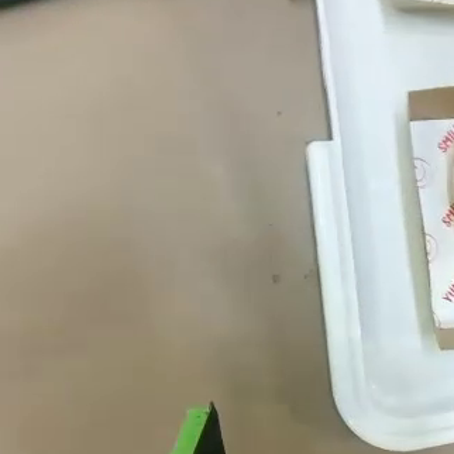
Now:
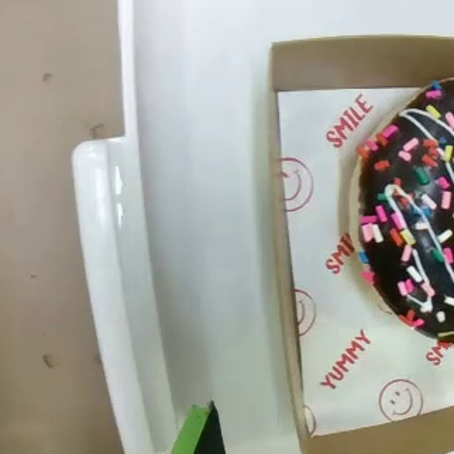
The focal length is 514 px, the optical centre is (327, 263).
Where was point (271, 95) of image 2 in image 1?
[407, 121]
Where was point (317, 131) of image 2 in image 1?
[433, 143]
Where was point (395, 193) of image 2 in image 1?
out of view
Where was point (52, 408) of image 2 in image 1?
[272, 312]
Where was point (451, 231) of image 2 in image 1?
out of view
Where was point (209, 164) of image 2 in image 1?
[374, 162]
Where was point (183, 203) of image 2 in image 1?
[361, 184]
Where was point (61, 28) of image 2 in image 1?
[284, 87]
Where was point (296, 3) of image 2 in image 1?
[415, 73]
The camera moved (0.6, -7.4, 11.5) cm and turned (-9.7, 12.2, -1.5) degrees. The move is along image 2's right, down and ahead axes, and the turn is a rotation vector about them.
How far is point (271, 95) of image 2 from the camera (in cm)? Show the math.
Same point in image 1: (407, 121)
Lens distortion: too large to triangulate
Depth ≈ 15.2 cm
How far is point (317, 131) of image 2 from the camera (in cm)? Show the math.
Same point in image 1: (433, 143)
Lens distortion: small
With the camera's turn undone = (433, 143) rotated by (9.7, -12.2, 1.5) degrees = (329, 52)
Parallax in y = 52 - 131 = -79 px
Pixels from centre = 52 - 263 = -211 px
Depth = (focal length · move down - pixels from centre · move ahead) / parallax = (514 · (-7.4) - (-211) · 11.5) / (-79) = (-3803.6 - (-2426.5)) / (-79) = -1377.1 / (-79) = 17.4 cm
